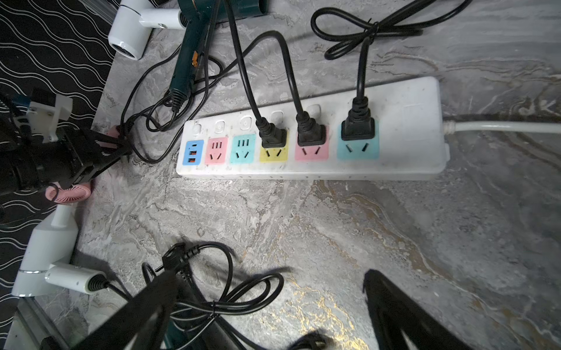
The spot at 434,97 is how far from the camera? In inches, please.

6.2 in

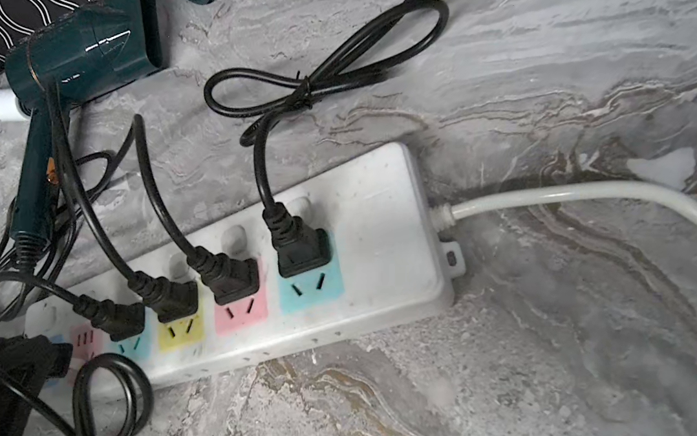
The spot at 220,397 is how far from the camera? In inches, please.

9.5 in

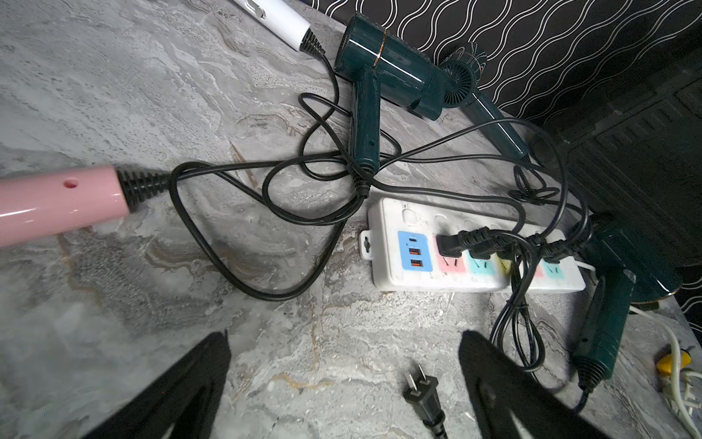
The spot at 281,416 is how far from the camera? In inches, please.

6.4 in

